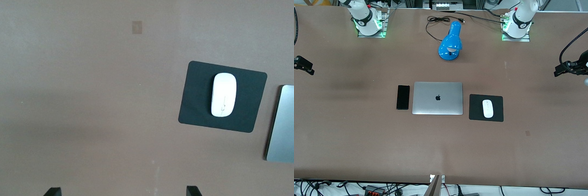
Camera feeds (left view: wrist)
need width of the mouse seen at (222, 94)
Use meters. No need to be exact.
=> 0.06 m.
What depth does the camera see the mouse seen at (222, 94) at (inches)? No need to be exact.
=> 21 in.
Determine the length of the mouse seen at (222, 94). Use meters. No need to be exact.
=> 0.11 m.
